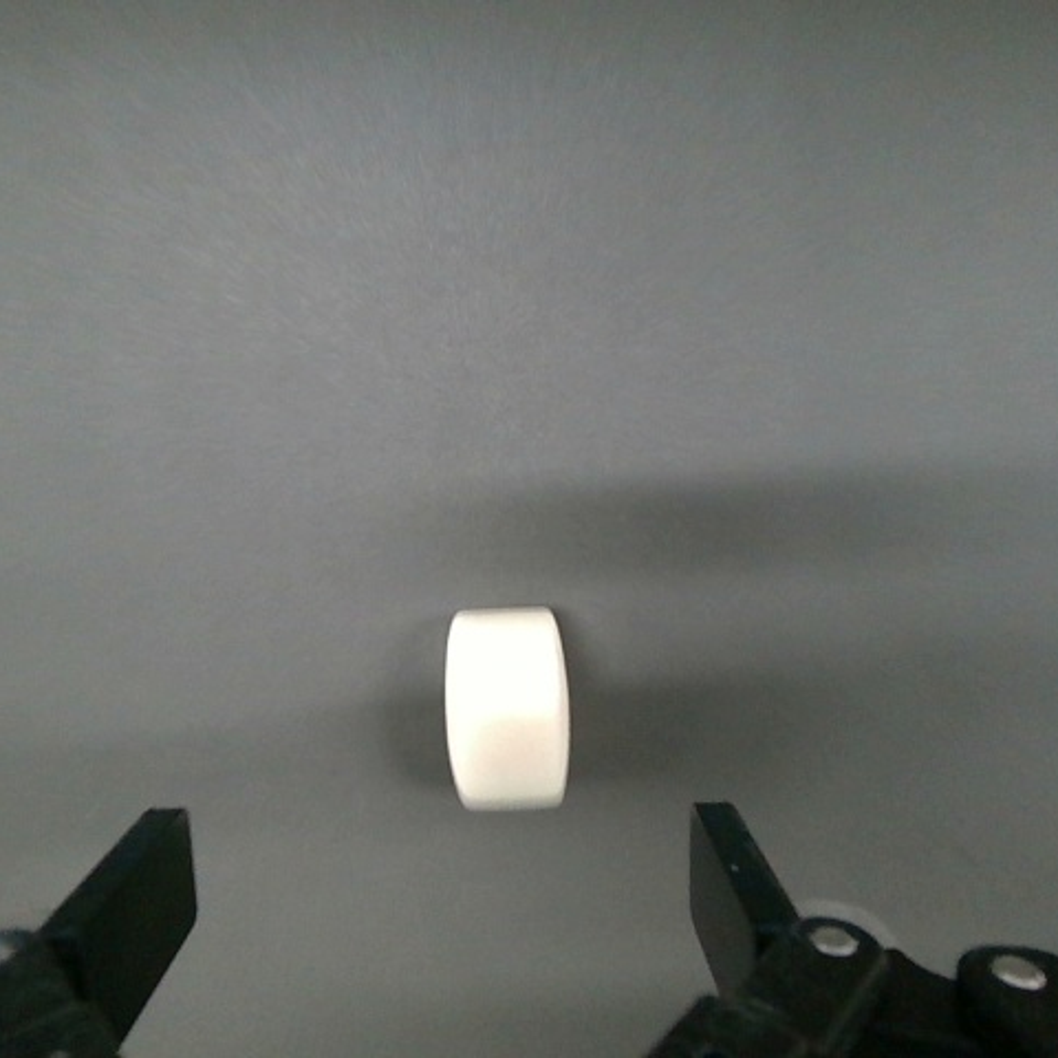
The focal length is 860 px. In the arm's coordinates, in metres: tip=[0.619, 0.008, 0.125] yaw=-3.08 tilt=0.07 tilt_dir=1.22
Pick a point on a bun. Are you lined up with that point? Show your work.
Bun: pixel (508, 708)
Going straight down, the gripper lands at: (472, 703)
Error right in the image: about 0.011 m
Error up in the image: about -0.002 m
Image right, in the arm's axes = (cos(yaw), sin(yaw)) = (cos(-3.08), sin(-3.08)) = (-0.998, -0.062)
Image up, in the arm's axes = (-sin(yaw), cos(yaw)) = (0.062, -0.998)
Move = error right * image right + error up * image up = 0.011 * (-0.998, -0.062) + (-0.002) * (0.062, -0.998) = (-0.011, 0.001) m
Goal = tip + move = (0.619, 0.008) + (-0.011, 0.001) = (0.608, 0.009) m
Length of the move = sqrt((-0.011)^2 + 0.001^2) = 0.011 m
Lined up (within 0.02 m)? 0.011 < 0.02, so yes
